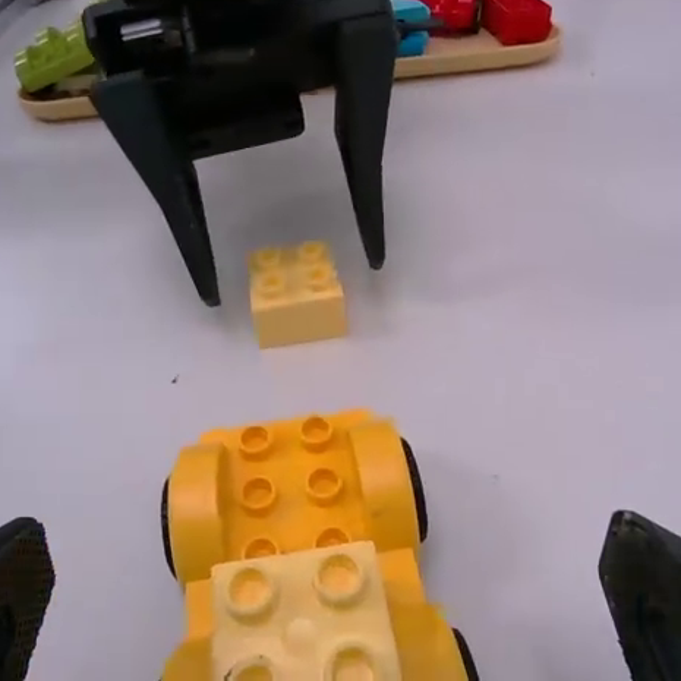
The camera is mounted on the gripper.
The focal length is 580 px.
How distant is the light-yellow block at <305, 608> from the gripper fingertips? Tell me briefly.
The fingertips are 1.6 cm from the light-yellow block at <305, 608>.
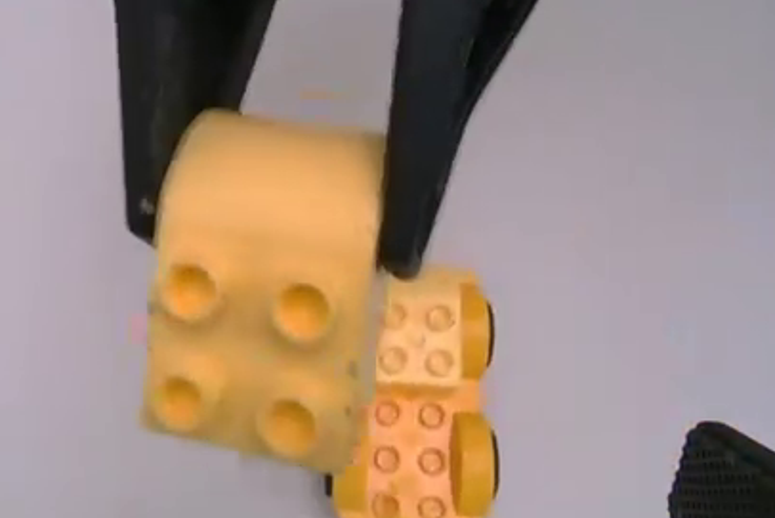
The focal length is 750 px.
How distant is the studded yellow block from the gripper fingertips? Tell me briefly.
The fingertips are 2.3 cm from the studded yellow block.
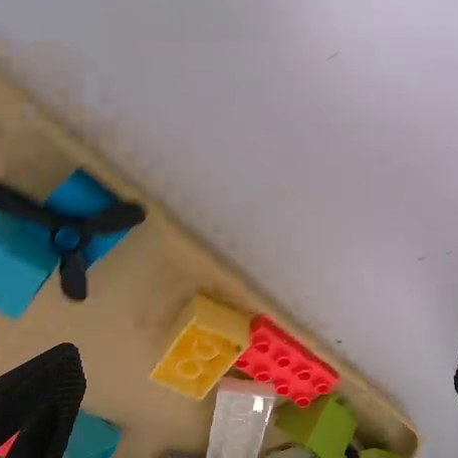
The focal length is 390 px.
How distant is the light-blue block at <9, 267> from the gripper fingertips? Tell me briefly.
The fingertips are 12.0 cm from the light-blue block at <9, 267>.
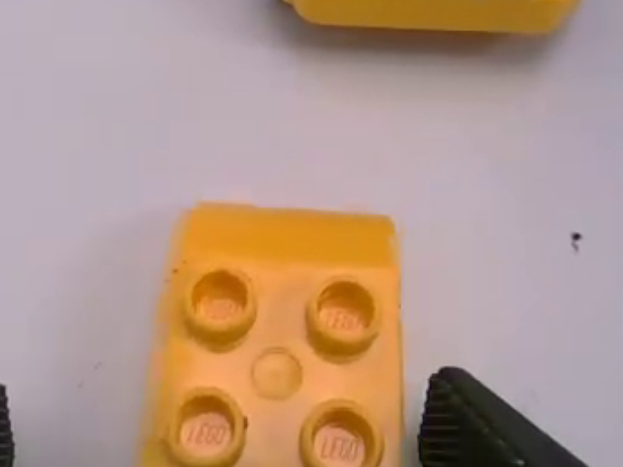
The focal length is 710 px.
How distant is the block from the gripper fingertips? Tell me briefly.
The fingertips are 1.1 cm from the block.
